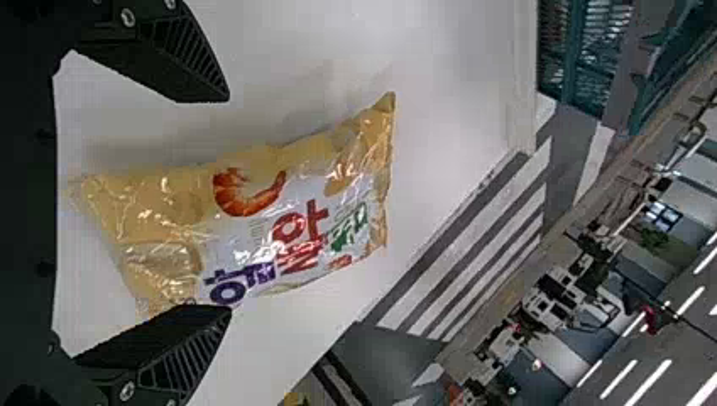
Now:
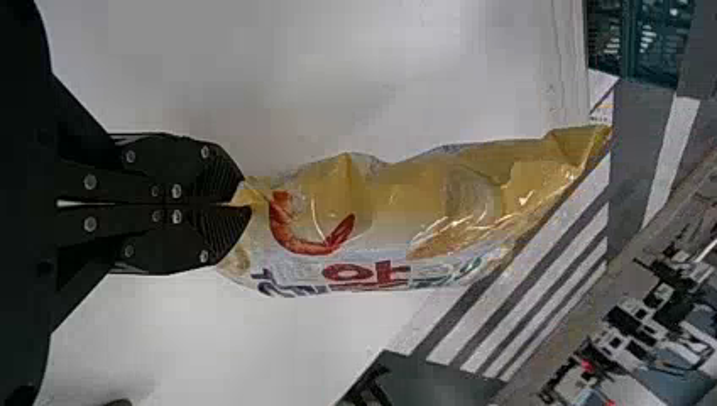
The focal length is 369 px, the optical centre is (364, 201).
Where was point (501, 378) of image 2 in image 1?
[443, 339]
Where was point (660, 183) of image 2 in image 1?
[591, 165]
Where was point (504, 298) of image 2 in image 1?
[450, 268]
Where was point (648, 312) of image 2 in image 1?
[572, 279]
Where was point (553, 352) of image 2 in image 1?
[490, 315]
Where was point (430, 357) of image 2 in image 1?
[380, 323]
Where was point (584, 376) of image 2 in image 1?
[514, 335]
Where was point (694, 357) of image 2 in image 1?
[604, 317]
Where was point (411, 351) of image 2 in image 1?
[364, 317]
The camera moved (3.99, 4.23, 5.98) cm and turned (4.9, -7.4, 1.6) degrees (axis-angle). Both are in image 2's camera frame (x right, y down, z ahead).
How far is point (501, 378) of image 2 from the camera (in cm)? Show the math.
Match in image 1: (443, 339)
Lens distortion: small
Corrected for the turn = (443, 339) rotated by (-4.9, 7.4, -1.6) degrees = (503, 379)
Disparity in x = 503 - 501 = 2 px, too small to triangulate
Depth: about 510.9 cm
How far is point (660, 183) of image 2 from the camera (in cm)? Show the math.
Match in image 1: (591, 165)
Lens distortion: small
Corrected for the turn = (591, 165) rotated by (-4.9, 7.4, -1.6) degrees = (660, 187)
Disparity in y = 187 - 183 = 4 px, too small to triangulate
Depth: about 457.3 cm
